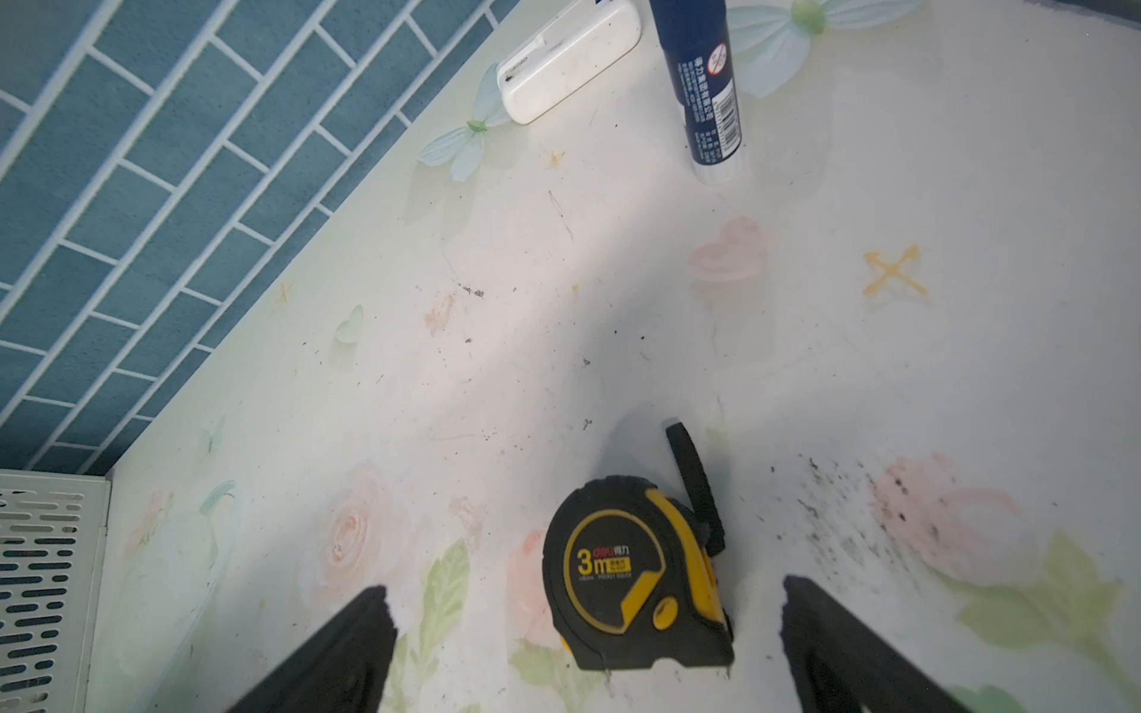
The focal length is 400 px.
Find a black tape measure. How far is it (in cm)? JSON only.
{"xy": [627, 548], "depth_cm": 14.6}
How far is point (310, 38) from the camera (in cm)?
34.4
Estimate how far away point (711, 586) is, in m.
0.142
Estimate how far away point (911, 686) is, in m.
0.061
